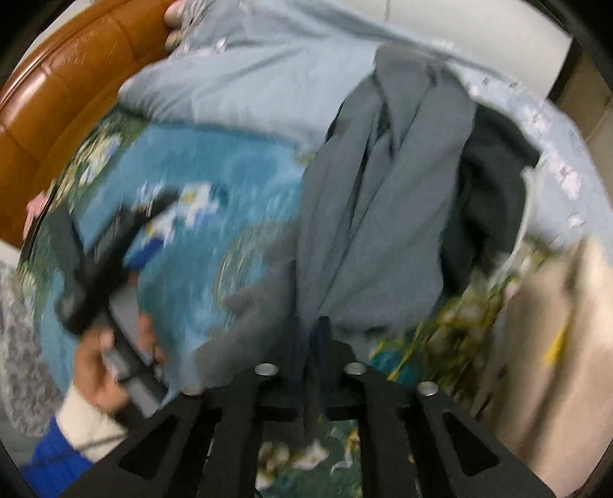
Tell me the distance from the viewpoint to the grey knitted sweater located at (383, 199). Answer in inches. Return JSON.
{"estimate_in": 5.2}
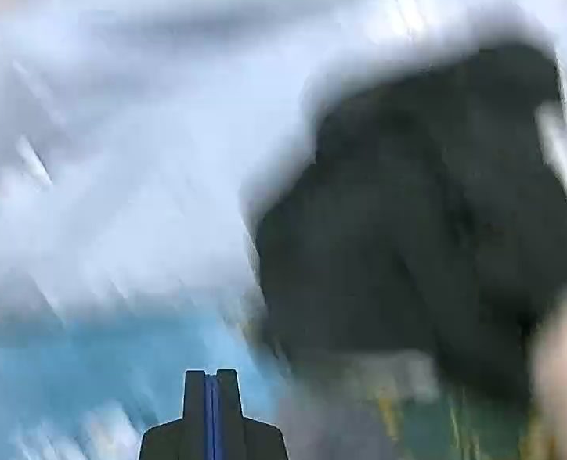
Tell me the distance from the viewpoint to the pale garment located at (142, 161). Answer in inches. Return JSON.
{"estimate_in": 25.3}
